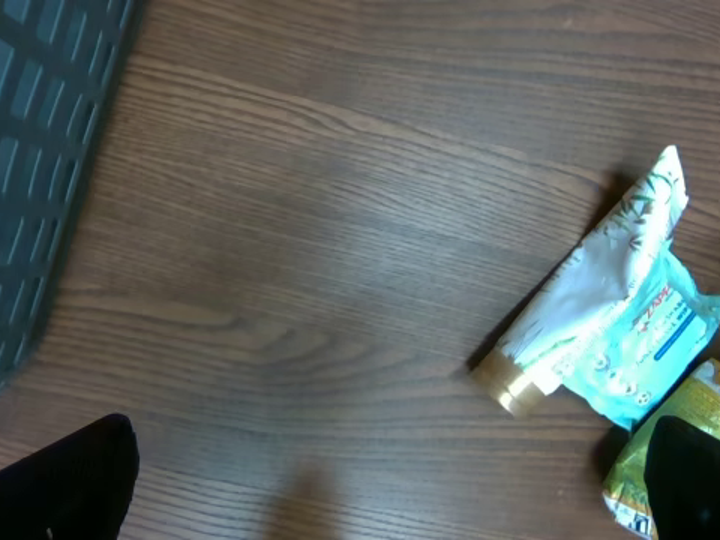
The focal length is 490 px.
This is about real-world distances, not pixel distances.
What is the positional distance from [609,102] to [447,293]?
19.0 centimetres

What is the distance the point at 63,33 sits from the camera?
0.244 meters

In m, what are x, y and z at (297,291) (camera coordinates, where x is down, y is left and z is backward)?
(0.016, 0.044, -0.355)

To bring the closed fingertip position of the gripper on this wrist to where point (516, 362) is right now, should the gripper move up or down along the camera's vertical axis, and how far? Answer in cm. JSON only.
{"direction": "down", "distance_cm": 2.7}

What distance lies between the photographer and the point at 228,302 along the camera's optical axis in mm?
354

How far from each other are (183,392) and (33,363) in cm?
10.5

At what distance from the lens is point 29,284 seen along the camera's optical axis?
0.304m

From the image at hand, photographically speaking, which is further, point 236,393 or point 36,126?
point 236,393

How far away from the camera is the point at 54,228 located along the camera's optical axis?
0.311m

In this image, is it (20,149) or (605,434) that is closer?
(20,149)

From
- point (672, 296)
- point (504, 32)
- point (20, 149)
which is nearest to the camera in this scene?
point (20, 149)

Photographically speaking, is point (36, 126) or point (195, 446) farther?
point (195, 446)

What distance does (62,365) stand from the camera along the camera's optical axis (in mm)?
352

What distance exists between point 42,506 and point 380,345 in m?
0.294

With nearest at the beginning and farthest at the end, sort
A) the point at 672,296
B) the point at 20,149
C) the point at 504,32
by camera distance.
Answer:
the point at 20,149 < the point at 672,296 < the point at 504,32

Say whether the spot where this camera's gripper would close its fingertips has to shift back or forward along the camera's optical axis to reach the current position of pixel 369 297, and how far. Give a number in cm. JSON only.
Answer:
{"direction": "forward", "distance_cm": 26.2}

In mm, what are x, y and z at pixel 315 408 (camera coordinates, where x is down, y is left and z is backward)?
(102, 32, -359)

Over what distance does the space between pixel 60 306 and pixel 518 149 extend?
347 millimetres

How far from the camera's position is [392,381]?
360 mm

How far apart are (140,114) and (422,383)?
0.278m

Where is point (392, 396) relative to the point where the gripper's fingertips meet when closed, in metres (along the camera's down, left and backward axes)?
(0.060, -0.020, -0.266)

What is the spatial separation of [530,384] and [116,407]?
28.9 centimetres

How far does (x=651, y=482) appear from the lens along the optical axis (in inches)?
3.42

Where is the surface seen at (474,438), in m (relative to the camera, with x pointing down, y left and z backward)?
(0.128, -0.087, -0.364)

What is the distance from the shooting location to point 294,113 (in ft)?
1.148

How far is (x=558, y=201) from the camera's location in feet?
1.178

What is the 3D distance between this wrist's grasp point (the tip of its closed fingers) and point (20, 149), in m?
0.239
